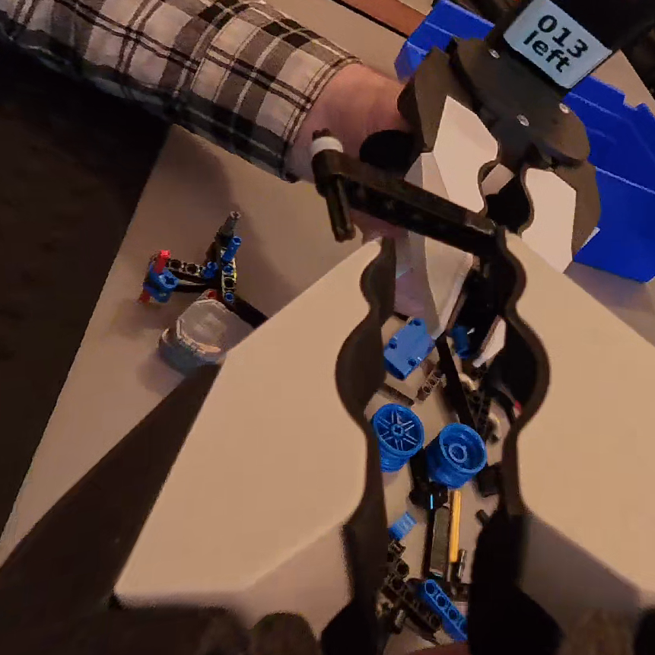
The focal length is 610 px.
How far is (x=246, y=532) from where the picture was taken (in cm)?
7.3

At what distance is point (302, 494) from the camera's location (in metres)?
0.08

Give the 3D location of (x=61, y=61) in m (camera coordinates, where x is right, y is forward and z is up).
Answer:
(-0.143, 0.377, 0.152)

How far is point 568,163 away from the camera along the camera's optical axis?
0.24 meters

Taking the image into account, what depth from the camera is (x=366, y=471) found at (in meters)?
0.08

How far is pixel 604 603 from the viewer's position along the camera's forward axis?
62mm

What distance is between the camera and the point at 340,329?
10.2 centimetres

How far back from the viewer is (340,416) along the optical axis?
8.6 cm

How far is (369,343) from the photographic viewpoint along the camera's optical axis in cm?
10.1

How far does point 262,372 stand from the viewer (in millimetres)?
95
